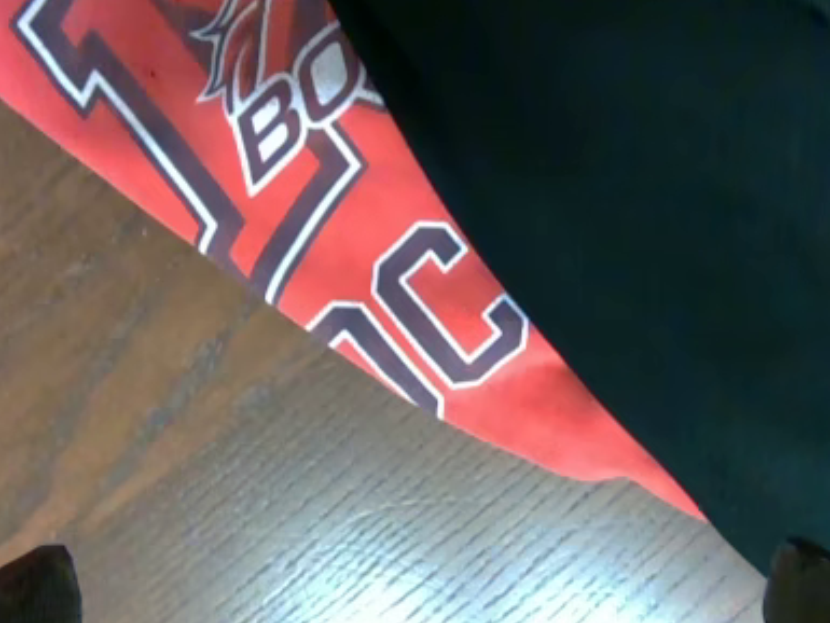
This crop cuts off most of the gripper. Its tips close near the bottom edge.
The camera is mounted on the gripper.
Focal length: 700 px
Lateral shift needed to align the end effector with the black cloth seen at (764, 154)?
Right 9.9cm.

How much further along its pointing direction must the tool tip go to reach the level of the black cloth?
13.3cm.

From what the wrist cam shows, up or down to be dead-on the black cloth?
Up.

